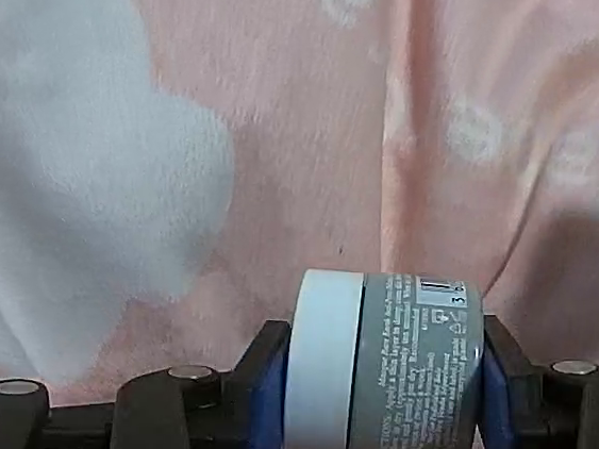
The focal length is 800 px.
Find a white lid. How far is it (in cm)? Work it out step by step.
Position in the image: (329, 304)
Endpoints: (288, 365), (353, 371)
Span in the image = sqrt((353 - 288)^2 + (371 - 365)^2) = 65 px
True span ≈ 1.1 cm
Depth = focal length * true span / span in the image = 800 * 1.1 / 65 = 13.5 cm
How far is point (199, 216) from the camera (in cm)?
16.1
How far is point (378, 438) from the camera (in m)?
0.126
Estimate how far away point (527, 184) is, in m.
0.210
